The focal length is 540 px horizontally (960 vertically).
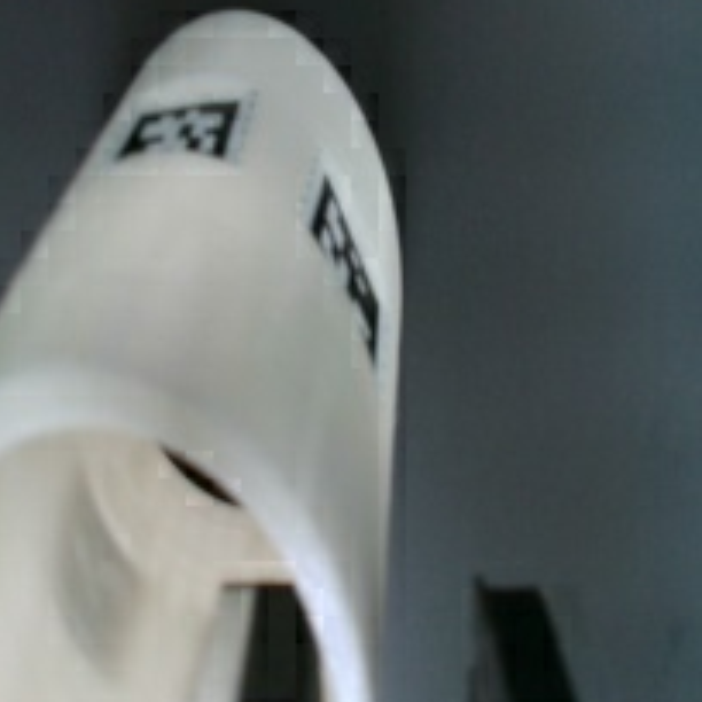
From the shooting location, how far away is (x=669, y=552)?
0.180 m

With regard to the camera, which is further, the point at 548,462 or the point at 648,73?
the point at 548,462

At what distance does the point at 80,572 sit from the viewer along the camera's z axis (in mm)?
122

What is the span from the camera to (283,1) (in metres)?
0.145

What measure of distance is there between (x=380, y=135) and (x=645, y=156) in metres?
0.075

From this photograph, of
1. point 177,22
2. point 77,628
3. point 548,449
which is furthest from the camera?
point 548,449

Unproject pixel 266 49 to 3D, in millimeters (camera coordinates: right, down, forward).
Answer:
(-20, -40, 127)

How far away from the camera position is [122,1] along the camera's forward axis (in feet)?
0.475

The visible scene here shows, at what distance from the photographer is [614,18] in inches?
5.75

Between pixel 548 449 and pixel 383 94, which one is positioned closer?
pixel 383 94

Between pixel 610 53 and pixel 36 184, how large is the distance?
161 millimetres

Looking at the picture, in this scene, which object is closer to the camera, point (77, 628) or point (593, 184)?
point (77, 628)

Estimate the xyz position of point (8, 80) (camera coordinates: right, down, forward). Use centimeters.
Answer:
(-9.4, -4.2, 14.9)

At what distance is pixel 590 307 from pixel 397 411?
0.060 meters

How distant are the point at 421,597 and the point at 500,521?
0.098 feet

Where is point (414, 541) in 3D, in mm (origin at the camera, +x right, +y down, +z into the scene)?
(21, 35, 179)

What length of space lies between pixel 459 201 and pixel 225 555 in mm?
88

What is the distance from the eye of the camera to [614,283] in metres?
0.161

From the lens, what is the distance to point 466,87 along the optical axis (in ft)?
0.491

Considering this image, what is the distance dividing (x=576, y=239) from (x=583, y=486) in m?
0.047

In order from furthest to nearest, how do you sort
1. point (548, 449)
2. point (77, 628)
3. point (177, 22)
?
point (548, 449), point (177, 22), point (77, 628)

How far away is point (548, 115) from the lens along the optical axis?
15.1cm

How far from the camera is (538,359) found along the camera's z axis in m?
0.166
